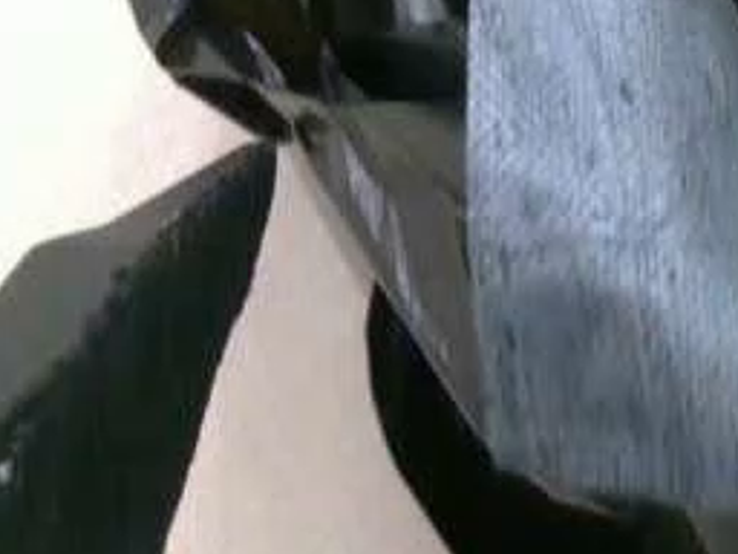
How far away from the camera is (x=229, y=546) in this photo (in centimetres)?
33.3

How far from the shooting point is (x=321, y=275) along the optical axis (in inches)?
13.52

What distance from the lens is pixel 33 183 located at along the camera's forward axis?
31.7cm

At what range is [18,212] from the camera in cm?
31.6

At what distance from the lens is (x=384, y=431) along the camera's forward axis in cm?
34.7

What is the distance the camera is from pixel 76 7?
1.052 feet

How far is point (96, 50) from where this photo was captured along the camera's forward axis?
32.2cm
